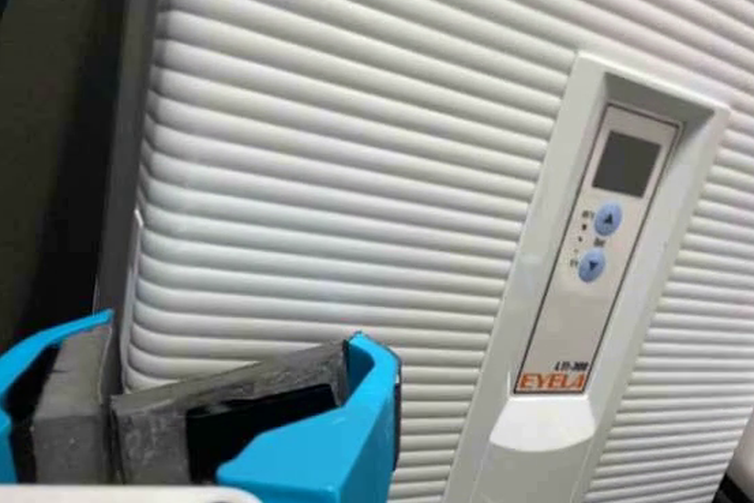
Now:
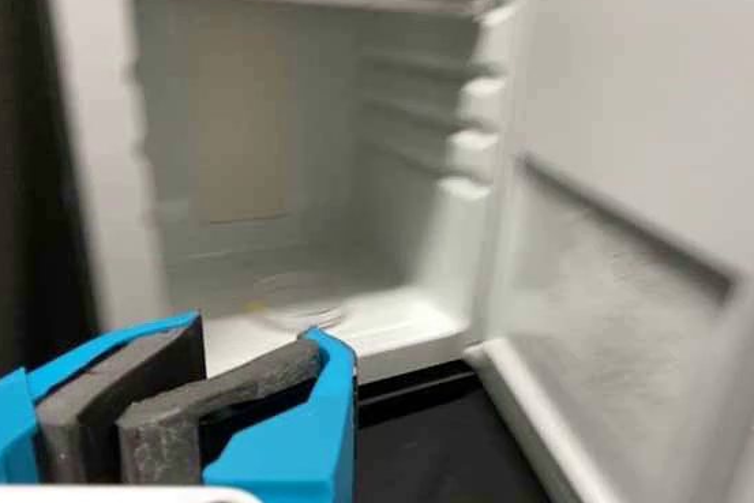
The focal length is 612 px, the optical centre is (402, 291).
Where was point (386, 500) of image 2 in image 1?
out of view
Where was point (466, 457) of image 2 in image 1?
out of view
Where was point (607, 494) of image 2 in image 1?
out of view
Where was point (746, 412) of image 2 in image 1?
out of view
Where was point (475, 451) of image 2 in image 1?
out of view
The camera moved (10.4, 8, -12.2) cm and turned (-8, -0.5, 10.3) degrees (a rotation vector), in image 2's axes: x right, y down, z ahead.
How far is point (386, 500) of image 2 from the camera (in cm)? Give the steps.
In image 1: out of view, so can't triangulate
Depth ≈ 41.9 cm
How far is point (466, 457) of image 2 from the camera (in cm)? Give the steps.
In image 1: out of view, so can't triangulate
Depth ≈ 45.1 cm
